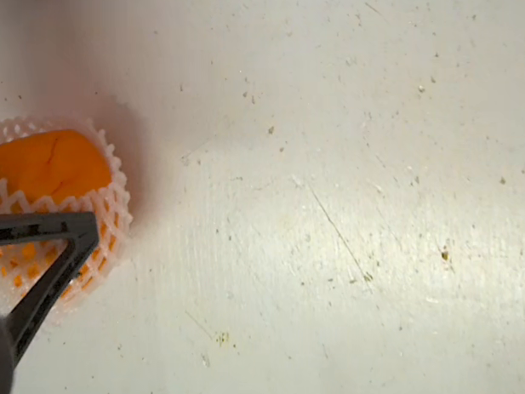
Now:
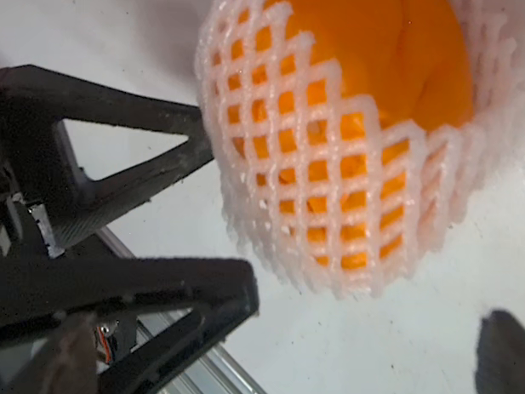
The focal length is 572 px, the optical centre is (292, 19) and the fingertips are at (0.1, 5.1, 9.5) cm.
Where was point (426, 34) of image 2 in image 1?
[65, 159]
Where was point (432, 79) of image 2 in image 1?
[67, 179]
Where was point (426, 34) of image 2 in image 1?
[65, 159]
